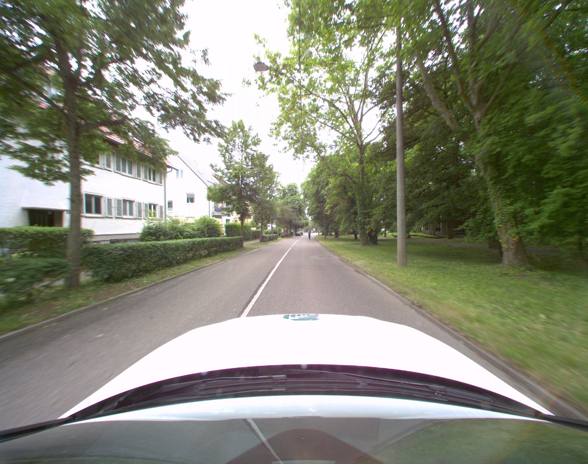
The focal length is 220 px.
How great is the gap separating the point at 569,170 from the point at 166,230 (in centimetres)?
1747

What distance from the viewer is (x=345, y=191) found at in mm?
21622

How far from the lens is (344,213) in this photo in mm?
21437

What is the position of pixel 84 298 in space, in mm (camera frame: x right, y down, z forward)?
(-4696, 1458, 4830)

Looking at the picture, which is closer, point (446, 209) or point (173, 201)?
point (446, 209)

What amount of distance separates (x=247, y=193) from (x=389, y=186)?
13467mm

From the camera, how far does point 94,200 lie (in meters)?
12.5

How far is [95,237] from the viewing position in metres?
8.93

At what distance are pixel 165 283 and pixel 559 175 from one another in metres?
11.6

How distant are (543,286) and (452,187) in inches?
197

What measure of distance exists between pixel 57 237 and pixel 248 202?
1242 centimetres

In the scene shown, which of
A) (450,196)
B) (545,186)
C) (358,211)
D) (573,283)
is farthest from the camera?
(358,211)

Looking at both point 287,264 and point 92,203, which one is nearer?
point 287,264

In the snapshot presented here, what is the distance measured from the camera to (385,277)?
6395mm

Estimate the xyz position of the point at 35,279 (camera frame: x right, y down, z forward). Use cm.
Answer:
(-479, 87, 401)

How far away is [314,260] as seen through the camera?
11708 millimetres

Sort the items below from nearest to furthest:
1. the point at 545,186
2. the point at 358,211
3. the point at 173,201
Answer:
the point at 545,186 → the point at 358,211 → the point at 173,201

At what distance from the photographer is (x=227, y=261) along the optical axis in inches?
475

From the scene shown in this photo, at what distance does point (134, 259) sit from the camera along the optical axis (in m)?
6.70

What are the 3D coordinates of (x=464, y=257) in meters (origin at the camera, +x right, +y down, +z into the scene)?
(8.61, 1.40, 11.40)

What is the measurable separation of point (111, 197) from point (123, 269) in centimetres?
1015

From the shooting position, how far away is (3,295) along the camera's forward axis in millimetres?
3542

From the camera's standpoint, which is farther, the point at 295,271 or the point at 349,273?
the point at 295,271
